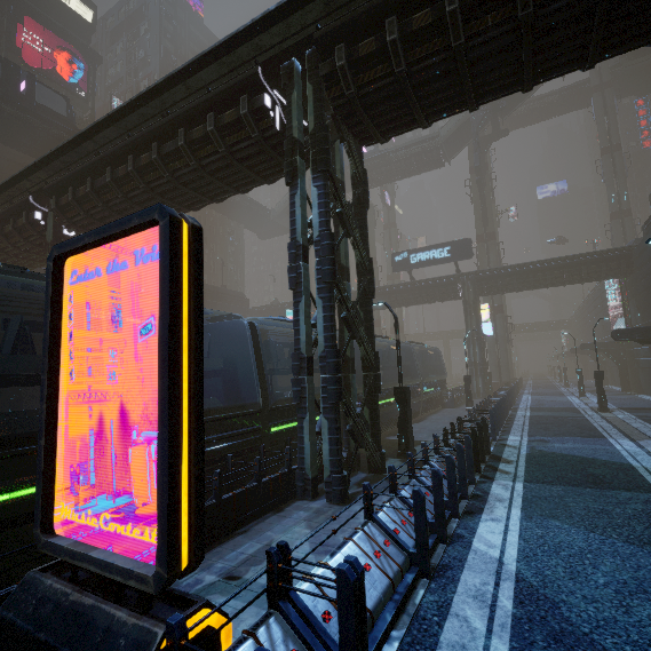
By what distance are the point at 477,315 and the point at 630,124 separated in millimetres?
67390

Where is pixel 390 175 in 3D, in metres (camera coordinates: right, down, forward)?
(8.40, -19.29, 47.22)

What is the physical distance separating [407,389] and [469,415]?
4256mm

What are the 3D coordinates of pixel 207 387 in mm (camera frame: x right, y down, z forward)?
(-3590, 1886, 11182)

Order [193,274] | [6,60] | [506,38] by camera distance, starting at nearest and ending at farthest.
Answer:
[193,274] < [506,38] < [6,60]

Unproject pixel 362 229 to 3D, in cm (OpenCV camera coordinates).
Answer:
(118, -310, 1185)

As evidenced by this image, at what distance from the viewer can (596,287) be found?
161 feet

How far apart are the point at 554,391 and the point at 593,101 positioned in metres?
41.2

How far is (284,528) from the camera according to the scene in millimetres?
7492

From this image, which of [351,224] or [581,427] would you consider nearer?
[351,224]

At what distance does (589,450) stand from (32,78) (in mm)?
42989

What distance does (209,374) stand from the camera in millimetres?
10064

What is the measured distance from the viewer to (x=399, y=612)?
4.58 m

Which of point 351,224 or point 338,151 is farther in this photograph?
point 338,151

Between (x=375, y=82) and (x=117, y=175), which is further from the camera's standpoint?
(x=117, y=175)

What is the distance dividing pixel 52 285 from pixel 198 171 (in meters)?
9.23

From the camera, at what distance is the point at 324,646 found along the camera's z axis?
3582 millimetres

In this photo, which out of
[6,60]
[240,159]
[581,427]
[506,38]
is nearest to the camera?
[506,38]

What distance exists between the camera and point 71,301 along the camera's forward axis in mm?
5002

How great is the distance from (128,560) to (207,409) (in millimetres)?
5869

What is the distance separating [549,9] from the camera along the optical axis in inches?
296

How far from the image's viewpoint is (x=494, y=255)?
44.0m

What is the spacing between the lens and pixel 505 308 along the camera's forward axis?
5265 centimetres
